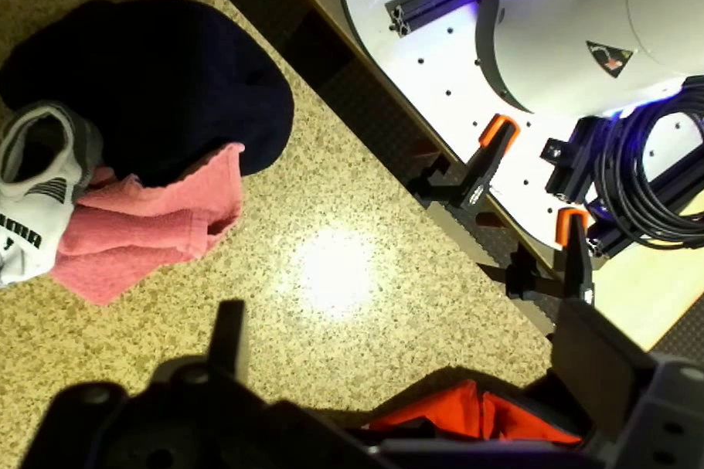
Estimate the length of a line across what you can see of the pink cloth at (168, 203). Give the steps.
Real size: about 16.7 cm
Edge pixels: (56, 259), (239, 168)
Size in pixels = sqrt((239 - 56)^2 + (259 - 168)^2) = 204 px
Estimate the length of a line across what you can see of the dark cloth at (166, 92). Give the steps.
Real size: about 19.4 cm
Edge pixels: (55, 22), (274, 161)
Size in pixels = sqrt((274 - 55)^2 + (161 - 22)^2) = 259 px
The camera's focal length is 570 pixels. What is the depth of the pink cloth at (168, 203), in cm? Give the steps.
Distance = focal length * real size / size in pixels = 570 * 16.7 / 204 = 46.7 cm
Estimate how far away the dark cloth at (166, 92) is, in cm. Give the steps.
Distance = focal length * real size / size in pixels = 570 * 19.4 / 259 = 42.7 cm
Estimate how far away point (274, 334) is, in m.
0.535
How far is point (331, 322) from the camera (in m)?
0.544
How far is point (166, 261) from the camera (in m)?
0.488
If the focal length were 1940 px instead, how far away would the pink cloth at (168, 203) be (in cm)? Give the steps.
Distance = focal length * real size / size in pixels = 1940 * 16.7 / 204 = 158.8 cm
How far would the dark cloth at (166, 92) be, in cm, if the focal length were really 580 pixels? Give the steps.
Distance = focal length * real size / size in pixels = 580 * 19.4 / 259 = 43.4 cm
